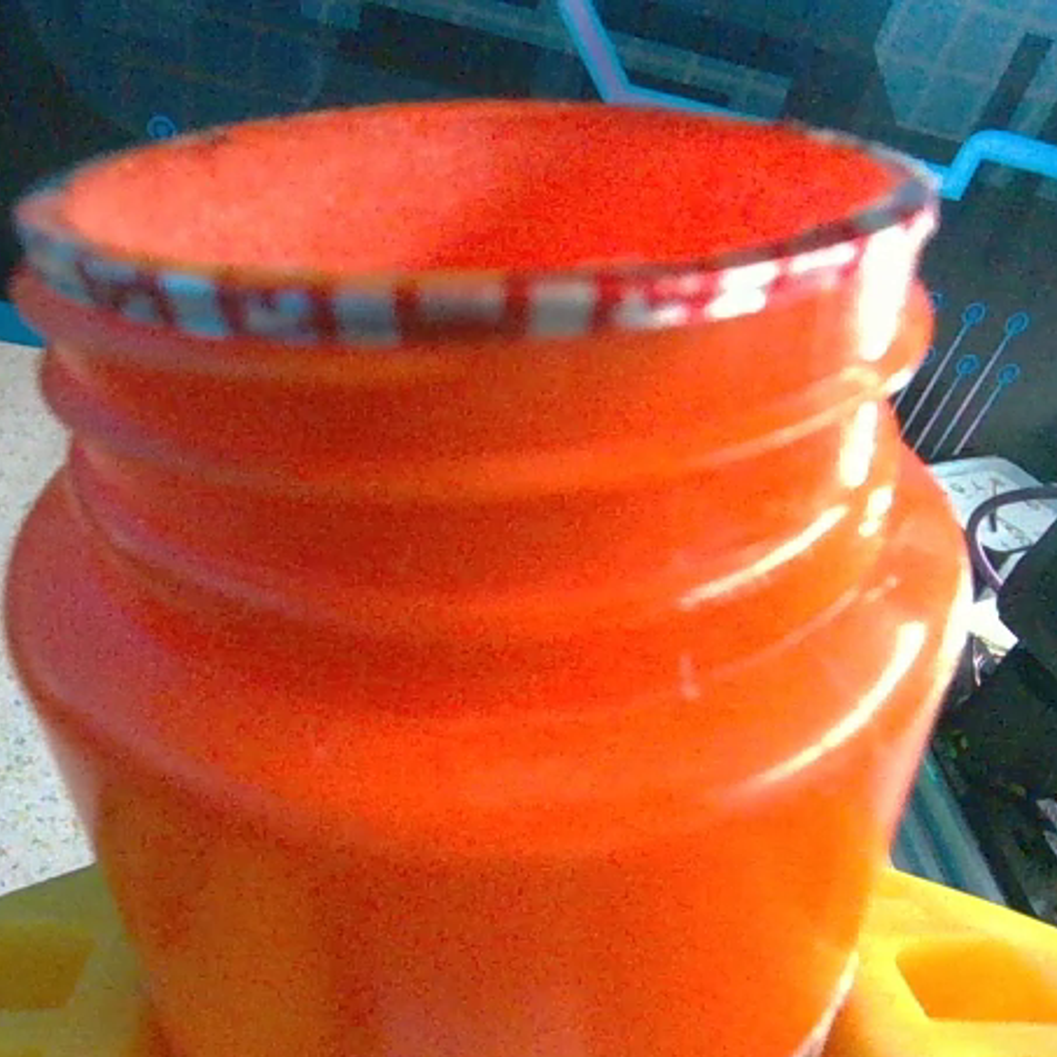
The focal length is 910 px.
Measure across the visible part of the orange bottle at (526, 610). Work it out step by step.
True span ≈ 6.1 cm
Opposite edges: (5, 610), (962, 610)
Span in the image = 962 - 5 = 957 px
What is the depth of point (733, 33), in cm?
53.6
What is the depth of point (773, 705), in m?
0.050
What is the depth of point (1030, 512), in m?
0.641
